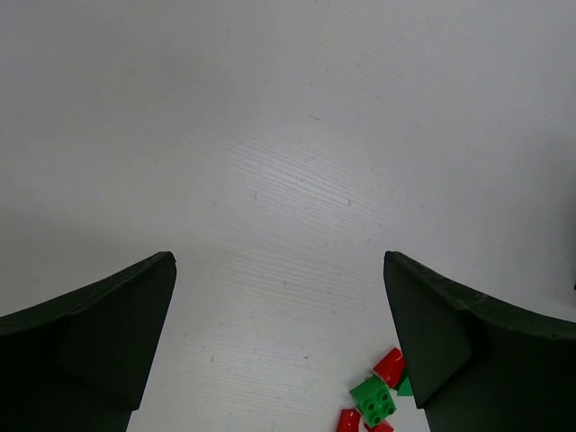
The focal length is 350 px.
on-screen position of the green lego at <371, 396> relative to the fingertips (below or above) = Below.
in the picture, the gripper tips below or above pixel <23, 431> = Above.
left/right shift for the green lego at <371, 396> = Right 81 mm.
